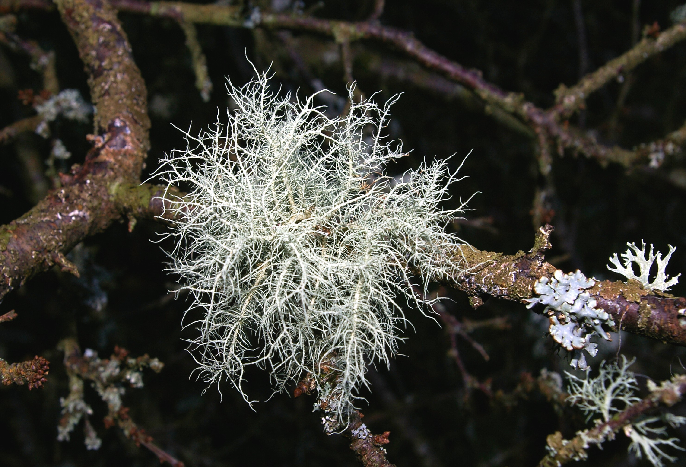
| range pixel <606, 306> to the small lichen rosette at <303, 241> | 5.7 cm. |
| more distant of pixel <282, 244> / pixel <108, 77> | Pixel <108, 77>. |
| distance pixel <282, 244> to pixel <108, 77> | 7.5 cm. |
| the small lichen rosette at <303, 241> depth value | 11.0 cm. |
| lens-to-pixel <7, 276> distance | 11.7 cm. |
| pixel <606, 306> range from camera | 10.4 cm. |
